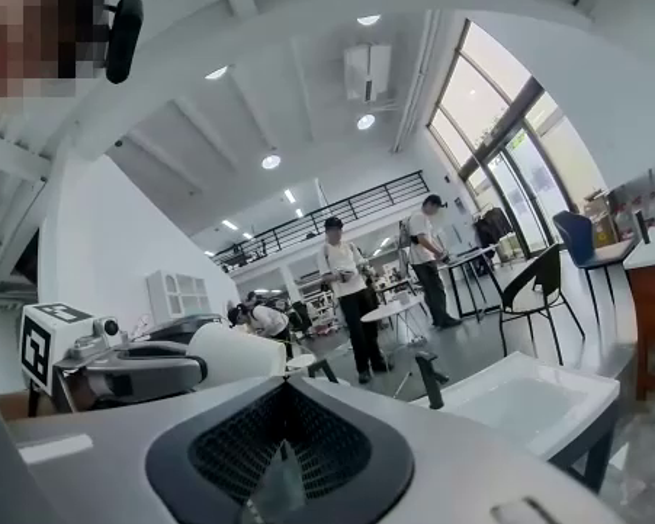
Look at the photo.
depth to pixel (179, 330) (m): 1.04
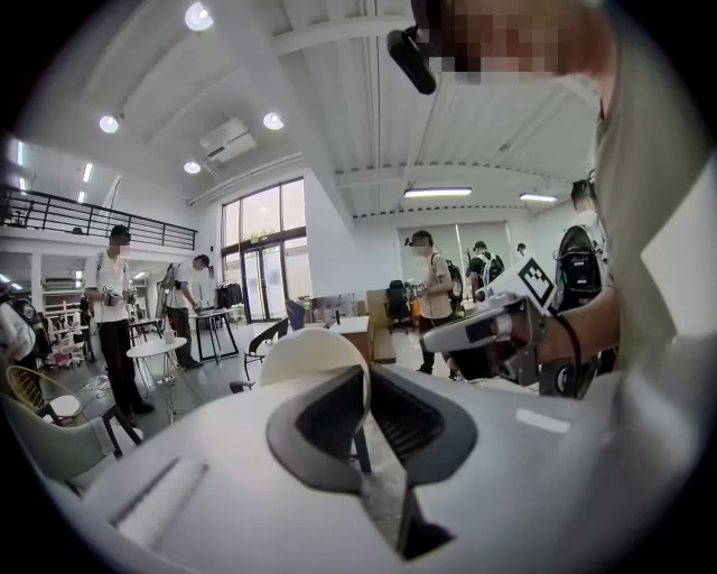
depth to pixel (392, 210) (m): 3.88
